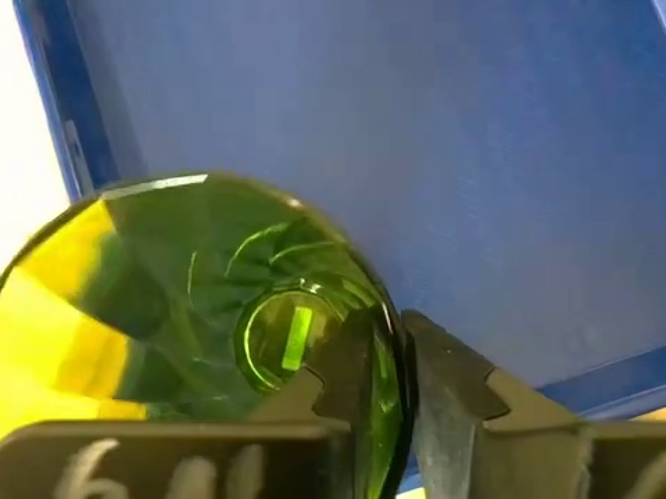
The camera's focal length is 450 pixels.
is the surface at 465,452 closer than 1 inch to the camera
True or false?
False
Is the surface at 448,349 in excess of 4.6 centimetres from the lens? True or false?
True
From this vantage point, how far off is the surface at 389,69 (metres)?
~0.253 metres
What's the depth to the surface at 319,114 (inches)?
~10.0 inches
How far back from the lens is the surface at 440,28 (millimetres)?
~252 millimetres
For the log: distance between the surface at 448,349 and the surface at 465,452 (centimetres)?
~2.0 centimetres
